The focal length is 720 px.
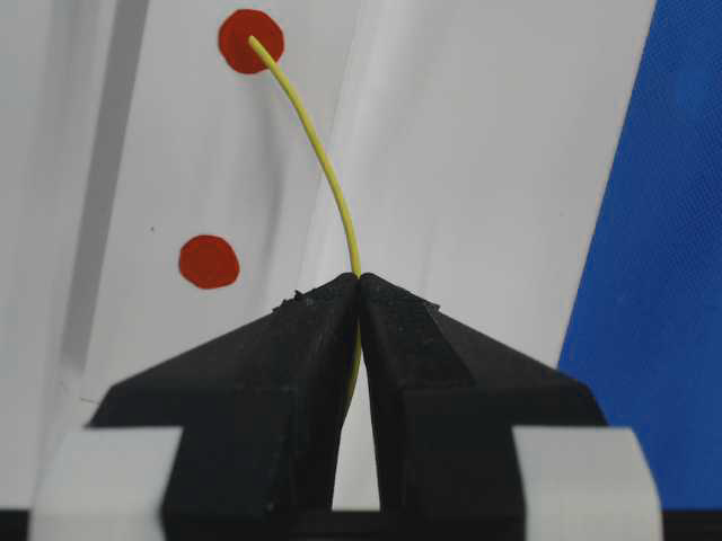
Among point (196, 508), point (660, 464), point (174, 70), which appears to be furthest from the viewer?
point (660, 464)

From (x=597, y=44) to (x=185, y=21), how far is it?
0.391 feet

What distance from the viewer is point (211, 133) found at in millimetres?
193

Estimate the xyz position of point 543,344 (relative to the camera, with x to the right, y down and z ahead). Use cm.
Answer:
(6.2, 2.5, 22.8)

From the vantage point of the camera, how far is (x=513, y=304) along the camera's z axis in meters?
0.225

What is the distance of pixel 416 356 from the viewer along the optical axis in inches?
3.68

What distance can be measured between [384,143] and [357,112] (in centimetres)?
1.2

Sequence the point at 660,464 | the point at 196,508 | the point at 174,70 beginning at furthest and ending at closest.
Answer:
the point at 660,464 → the point at 174,70 → the point at 196,508

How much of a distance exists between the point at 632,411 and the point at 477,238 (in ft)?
0.267

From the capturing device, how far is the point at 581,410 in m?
0.073

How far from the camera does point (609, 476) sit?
0.213 ft

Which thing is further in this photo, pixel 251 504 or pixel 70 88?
pixel 70 88

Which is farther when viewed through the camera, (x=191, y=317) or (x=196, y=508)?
(x=191, y=317)

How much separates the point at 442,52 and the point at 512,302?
0.079m

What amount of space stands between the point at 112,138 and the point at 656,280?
17.4 cm

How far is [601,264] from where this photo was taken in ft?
0.752

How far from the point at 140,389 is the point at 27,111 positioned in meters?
0.156

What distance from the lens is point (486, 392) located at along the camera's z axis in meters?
0.076

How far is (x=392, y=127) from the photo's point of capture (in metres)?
0.213

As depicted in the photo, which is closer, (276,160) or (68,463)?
(68,463)

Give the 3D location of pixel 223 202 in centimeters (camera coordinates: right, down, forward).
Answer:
(-3.4, -1.7, 19.5)

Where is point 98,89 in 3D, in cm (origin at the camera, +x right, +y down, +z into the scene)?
(-7.1, -5.0, 20.3)

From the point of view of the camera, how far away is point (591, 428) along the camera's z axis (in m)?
0.070
